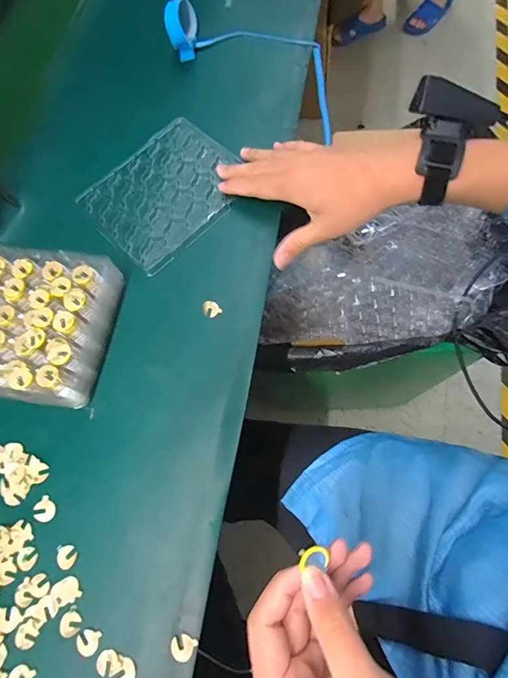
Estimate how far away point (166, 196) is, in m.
0.448
